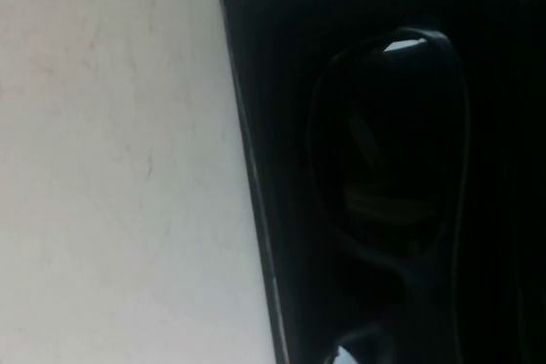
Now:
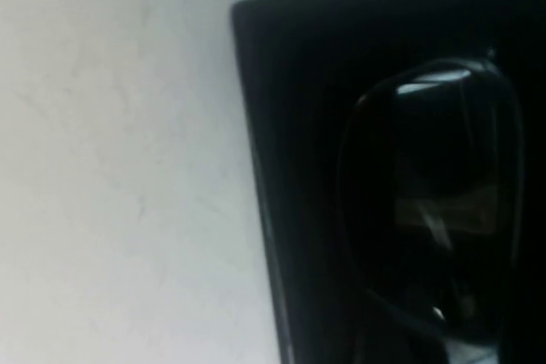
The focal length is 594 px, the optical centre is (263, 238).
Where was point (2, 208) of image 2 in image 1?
[24, 169]
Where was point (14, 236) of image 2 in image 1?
[34, 195]
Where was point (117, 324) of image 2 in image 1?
[126, 274]
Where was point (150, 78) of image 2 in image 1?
[157, 52]
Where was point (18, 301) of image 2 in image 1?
[37, 254]
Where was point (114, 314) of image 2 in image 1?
[123, 265]
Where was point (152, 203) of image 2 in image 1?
[158, 165]
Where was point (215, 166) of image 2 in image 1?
[214, 131]
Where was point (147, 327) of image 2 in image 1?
[153, 277]
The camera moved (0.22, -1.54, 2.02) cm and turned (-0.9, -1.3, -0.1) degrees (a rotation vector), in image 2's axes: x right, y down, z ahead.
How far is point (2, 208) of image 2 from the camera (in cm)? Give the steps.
Match in image 1: (24, 169)
Lens distortion: small
Corrected for the turn = (24, 169) rotated by (0.9, 1.3, 0.1) degrees = (39, 160)
Parallax in y = 160 − 208 = -48 px
Pixels from centre = 160 − 238 = -78 px
Depth = (focal length × move down − pixels from centre × move ahead) / parallax = (594 × (-1.54) − (-78) × 2.02) / (-48) = (-914.76 − (-157.56)) / (-48) = -757.2 / (-48) = 15.8 cm
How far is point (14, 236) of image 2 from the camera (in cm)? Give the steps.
Match in image 1: (34, 195)
Lens distortion: small
Corrected for the turn = (34, 195) rotated by (0.9, 1.3, 0.1) degrees = (49, 186)
Parallax in y = 186 − 236 = -50 px
Pixels from centre = 186 − 238 = -52 px
Depth = (focal length × move down − pixels from centre × move ahead) / parallax = (594 × (-1.54) − (-52) × 2.02) / (-50) = (-914.76 − (-105.04)) / (-50) = -809.72 / (-50) = 16.2 cm
